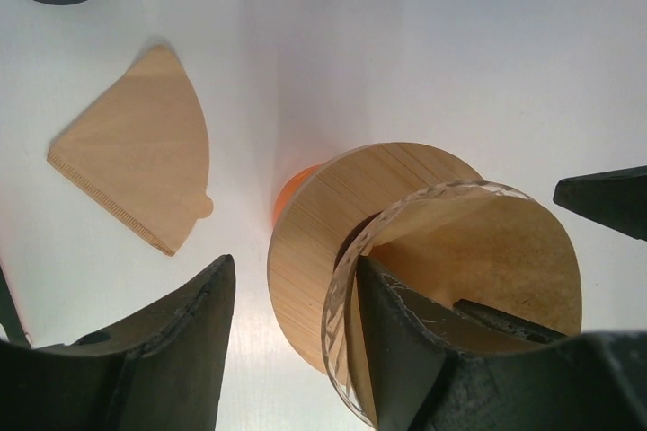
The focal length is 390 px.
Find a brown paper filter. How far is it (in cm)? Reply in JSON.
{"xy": [129, 152], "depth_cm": 28.4}
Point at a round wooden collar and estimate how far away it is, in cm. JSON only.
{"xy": [369, 177], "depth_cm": 17.1}
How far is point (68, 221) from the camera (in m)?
0.286
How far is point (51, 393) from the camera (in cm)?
4.4
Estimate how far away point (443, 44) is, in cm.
31.1
